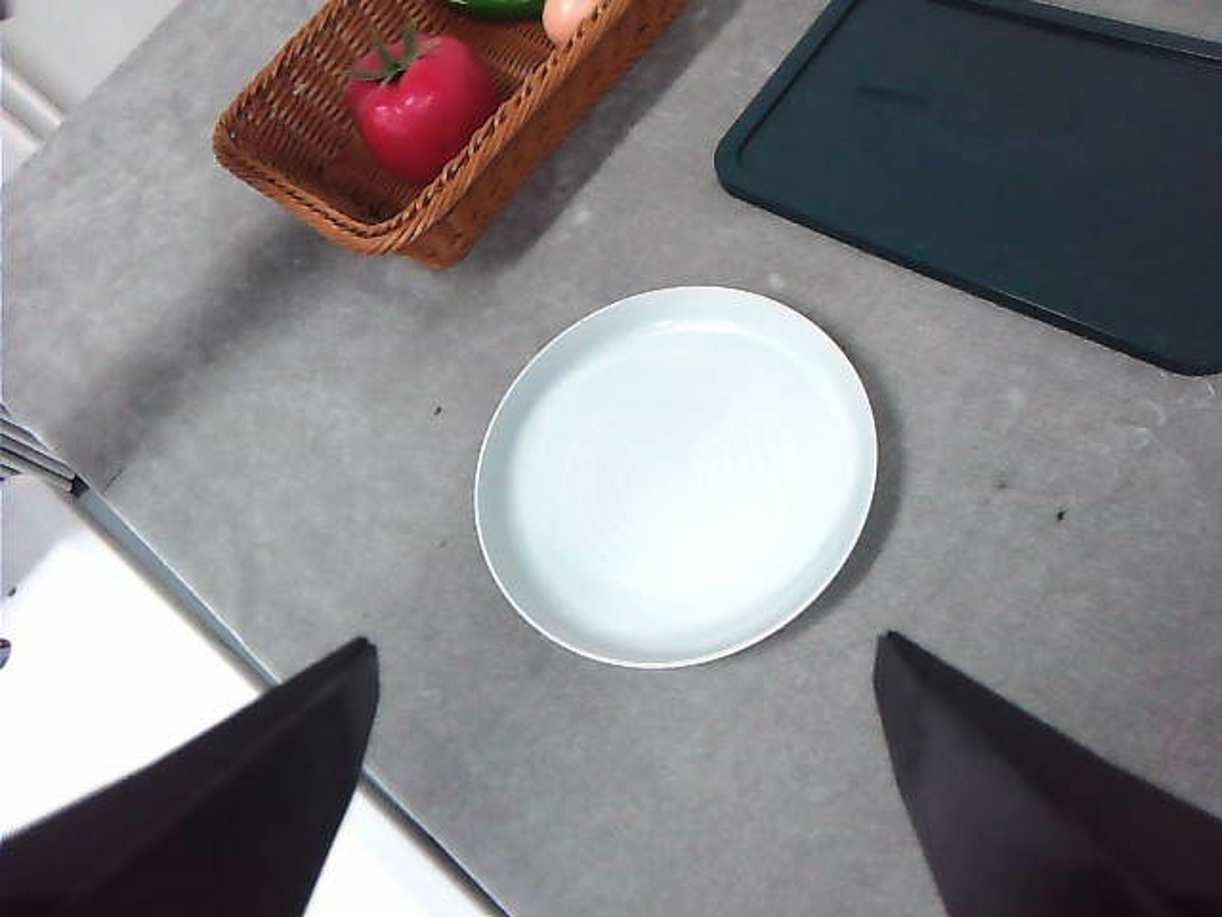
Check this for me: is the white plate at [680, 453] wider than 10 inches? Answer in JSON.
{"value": false}
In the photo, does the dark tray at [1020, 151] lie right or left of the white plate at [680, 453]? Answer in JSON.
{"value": "right"}
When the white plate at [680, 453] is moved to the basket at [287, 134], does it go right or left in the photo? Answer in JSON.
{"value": "left"}
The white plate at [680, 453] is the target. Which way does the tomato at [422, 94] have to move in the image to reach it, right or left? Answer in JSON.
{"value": "right"}
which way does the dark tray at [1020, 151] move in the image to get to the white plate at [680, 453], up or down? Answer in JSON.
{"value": "down"}
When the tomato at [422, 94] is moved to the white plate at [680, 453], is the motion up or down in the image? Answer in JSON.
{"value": "down"}
